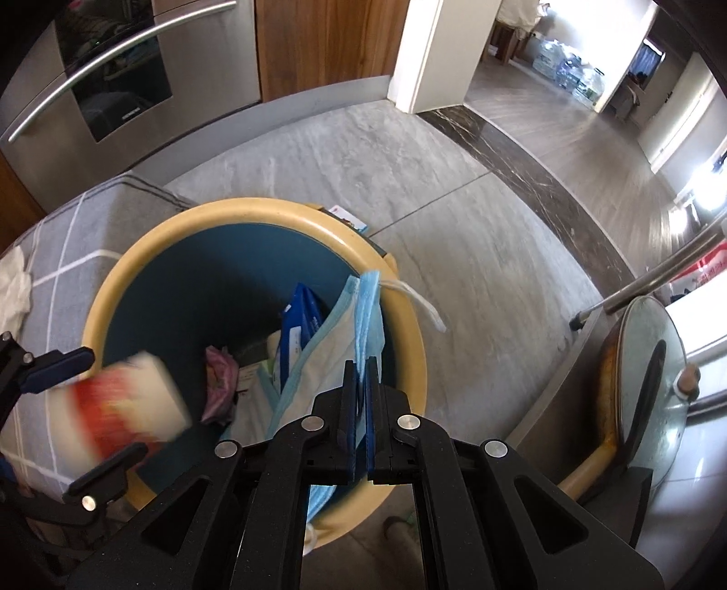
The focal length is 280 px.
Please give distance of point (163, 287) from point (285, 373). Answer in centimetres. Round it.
15 cm
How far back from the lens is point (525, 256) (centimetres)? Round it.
56 cm
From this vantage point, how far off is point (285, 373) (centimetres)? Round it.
28 cm
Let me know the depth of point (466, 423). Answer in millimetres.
410 mm
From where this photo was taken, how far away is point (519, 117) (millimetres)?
896 mm
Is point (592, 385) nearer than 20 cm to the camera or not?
No
